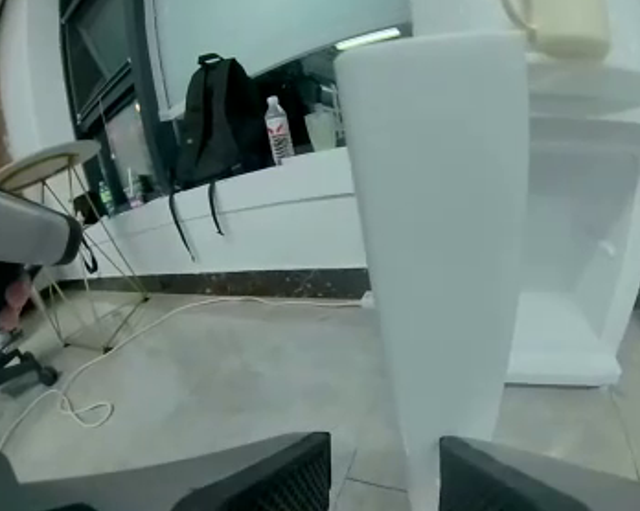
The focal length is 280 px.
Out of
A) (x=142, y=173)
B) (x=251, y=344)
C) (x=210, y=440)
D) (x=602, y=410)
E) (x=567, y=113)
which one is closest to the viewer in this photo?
(x=567, y=113)

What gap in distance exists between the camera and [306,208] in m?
0.73

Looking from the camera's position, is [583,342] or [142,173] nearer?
[583,342]

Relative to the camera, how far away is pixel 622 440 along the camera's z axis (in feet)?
0.61

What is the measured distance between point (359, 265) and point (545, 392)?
1.662 ft

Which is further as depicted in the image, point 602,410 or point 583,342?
point 583,342

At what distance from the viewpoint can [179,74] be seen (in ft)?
4.01

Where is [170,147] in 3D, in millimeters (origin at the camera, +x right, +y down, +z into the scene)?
(-755, -544, 1355)

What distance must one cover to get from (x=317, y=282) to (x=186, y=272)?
0.59 metres

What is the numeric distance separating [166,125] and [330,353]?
4.584 feet

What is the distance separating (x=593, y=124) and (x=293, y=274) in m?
0.75

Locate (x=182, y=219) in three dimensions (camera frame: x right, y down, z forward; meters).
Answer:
(-0.482, -0.133, 0.981)

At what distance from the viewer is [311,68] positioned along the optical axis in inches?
39.18

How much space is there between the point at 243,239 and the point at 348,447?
2.210 feet

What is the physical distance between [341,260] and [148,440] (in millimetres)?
597

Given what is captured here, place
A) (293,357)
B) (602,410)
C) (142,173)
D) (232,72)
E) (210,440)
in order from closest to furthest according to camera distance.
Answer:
(602,410) < (210,440) < (293,357) < (232,72) < (142,173)

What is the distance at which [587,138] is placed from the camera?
0.656 ft

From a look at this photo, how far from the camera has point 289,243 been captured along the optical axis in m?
0.79

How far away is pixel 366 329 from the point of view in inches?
24.08

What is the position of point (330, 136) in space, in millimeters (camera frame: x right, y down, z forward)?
(20, -320, 747)

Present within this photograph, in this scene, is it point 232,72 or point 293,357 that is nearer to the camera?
point 293,357

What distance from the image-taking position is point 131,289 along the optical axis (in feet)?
4.58

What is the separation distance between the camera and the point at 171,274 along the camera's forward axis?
3.750 feet
